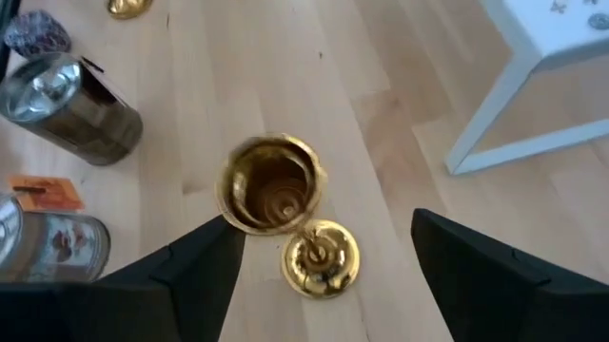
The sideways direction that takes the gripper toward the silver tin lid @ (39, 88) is left.
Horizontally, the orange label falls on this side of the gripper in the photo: left
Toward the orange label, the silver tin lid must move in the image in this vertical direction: down.
